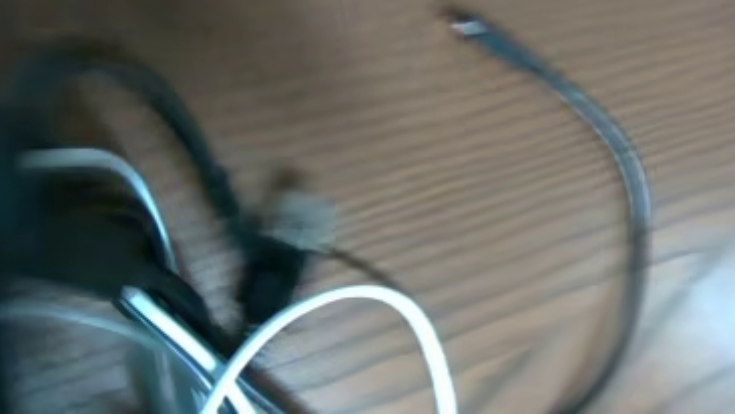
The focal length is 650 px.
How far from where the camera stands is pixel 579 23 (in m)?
0.218

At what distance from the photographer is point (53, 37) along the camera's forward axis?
0.149 m

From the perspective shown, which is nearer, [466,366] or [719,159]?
[466,366]

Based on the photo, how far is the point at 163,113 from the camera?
159mm

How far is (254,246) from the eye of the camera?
0.561ft

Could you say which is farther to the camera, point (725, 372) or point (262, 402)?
point (725, 372)

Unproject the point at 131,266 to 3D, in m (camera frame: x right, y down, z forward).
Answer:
(-0.050, 0.013, 0.150)

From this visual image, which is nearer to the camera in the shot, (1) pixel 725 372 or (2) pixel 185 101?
(2) pixel 185 101

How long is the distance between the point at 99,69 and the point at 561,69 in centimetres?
13.8

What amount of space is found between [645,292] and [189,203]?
0.177 meters

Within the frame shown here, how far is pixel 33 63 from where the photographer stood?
14.7cm

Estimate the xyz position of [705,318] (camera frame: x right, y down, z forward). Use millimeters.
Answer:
(150, 49, 268)

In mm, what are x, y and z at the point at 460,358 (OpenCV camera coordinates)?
(30, 49, 205)

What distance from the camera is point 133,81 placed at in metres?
0.156

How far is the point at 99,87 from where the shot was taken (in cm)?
15.3

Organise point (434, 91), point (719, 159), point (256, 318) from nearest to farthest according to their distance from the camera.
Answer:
point (256, 318), point (434, 91), point (719, 159)

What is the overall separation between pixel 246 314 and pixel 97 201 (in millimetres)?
44

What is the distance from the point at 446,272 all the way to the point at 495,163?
3.8cm

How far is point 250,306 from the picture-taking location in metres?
0.172

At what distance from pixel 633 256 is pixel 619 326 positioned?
0.092 feet

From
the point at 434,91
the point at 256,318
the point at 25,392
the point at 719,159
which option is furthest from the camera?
the point at 719,159

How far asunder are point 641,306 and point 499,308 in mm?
75

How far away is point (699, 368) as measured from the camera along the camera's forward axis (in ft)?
0.883
